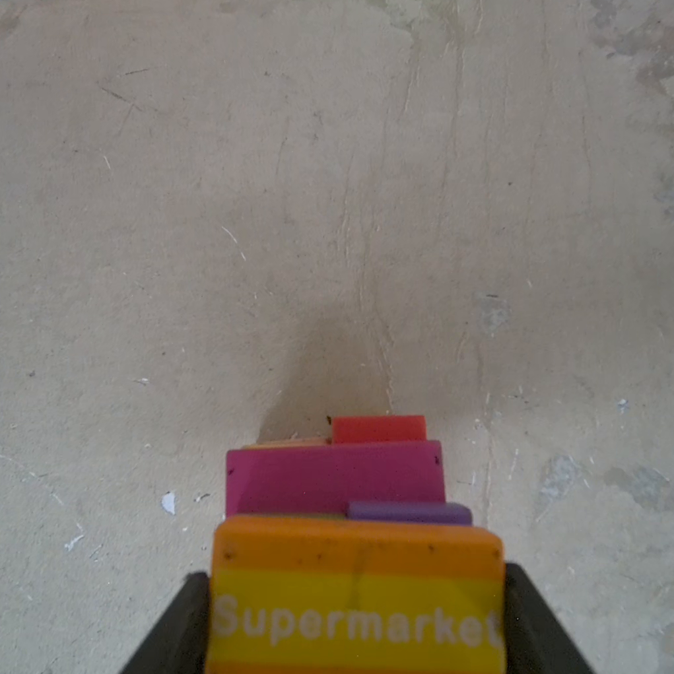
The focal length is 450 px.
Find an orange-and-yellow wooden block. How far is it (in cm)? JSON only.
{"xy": [315, 621], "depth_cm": 7.9}
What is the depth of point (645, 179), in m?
0.21
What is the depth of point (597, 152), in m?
0.21
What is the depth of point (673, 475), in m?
0.19
